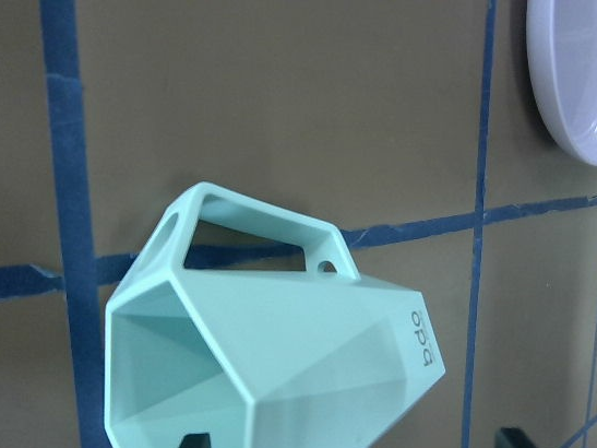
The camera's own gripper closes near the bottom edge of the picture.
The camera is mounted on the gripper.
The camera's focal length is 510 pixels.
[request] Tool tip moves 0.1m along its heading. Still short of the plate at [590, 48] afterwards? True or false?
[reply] True
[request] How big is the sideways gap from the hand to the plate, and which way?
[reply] 0.200m right
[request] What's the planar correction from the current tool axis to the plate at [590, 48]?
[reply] 0.200m right / 0.196m up
